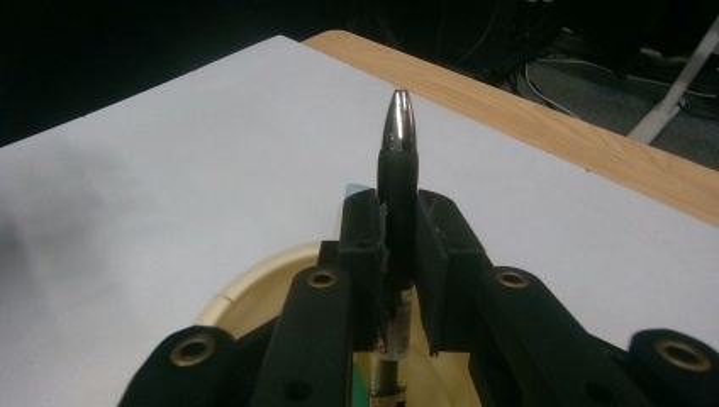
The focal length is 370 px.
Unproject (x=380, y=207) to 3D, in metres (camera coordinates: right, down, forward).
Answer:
(0.006, 0.001, 0.100)

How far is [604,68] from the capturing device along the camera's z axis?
1.61 metres

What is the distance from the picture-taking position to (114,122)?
0.36 metres

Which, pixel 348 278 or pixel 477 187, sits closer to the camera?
pixel 348 278

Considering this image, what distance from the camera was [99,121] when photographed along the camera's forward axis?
0.36 metres

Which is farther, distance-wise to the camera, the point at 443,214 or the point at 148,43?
the point at 148,43

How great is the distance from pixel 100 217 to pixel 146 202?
33 millimetres

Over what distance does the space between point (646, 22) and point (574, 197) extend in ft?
4.52

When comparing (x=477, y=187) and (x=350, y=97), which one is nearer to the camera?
(x=477, y=187)

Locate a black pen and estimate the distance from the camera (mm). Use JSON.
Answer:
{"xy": [395, 182], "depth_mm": 99}

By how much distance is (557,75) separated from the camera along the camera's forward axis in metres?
1.60

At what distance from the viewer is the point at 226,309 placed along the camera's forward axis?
4.49 inches

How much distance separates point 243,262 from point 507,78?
1.62 metres

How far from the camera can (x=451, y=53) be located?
143.3 cm

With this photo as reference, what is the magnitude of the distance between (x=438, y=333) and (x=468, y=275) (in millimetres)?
15

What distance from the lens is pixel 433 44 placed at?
4.658 feet

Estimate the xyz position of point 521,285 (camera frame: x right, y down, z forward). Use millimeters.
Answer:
(30, 15, 69)

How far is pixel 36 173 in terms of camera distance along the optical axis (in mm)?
314

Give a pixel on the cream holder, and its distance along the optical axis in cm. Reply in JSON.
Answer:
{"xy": [255, 297], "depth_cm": 12.4}
